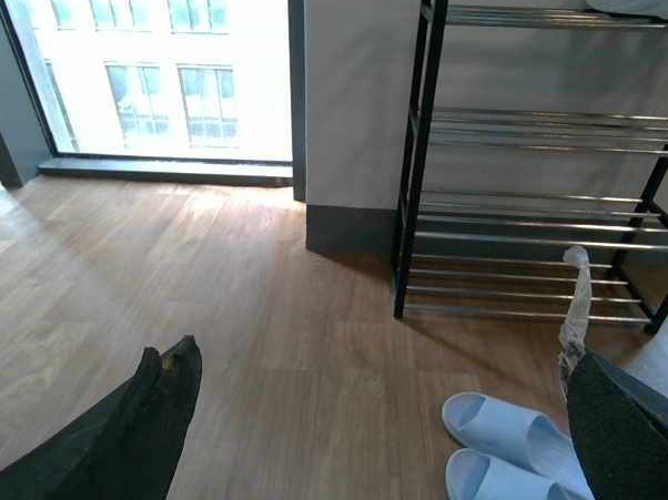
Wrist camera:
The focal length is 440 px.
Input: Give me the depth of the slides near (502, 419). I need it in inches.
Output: 23.8 in.
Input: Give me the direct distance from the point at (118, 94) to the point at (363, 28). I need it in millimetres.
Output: 1067 mm.
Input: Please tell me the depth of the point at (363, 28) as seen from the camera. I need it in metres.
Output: 0.781 m.
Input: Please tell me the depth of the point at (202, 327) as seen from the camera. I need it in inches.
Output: 32.3 in.
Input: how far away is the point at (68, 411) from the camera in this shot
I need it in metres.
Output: 0.667 m.
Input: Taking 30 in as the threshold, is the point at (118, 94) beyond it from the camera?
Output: Yep.
